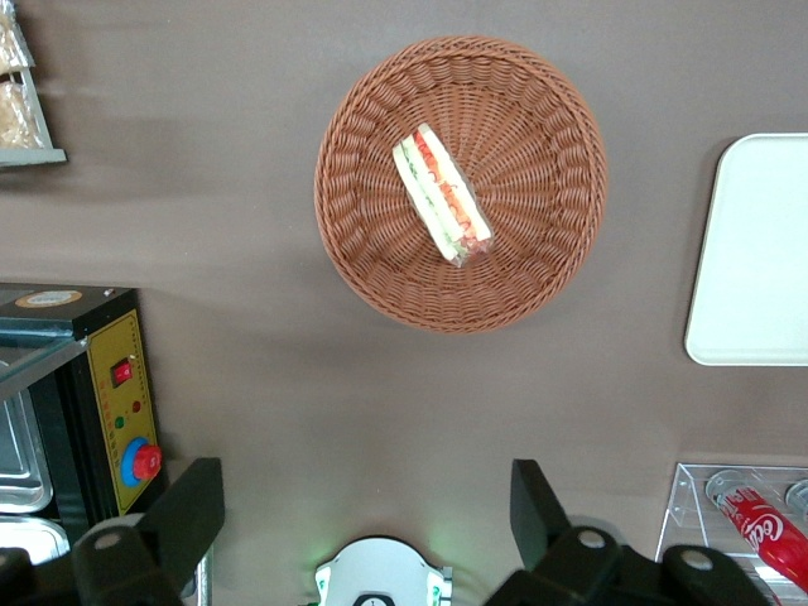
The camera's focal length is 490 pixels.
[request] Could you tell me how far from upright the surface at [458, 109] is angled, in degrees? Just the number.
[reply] 87
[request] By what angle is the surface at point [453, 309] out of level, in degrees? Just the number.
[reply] 55
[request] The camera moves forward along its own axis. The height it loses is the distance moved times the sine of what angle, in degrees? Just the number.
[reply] 72
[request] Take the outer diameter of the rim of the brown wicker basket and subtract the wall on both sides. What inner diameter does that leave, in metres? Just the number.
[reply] 0.273
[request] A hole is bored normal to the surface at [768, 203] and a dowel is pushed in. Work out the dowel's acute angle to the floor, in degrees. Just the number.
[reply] 89
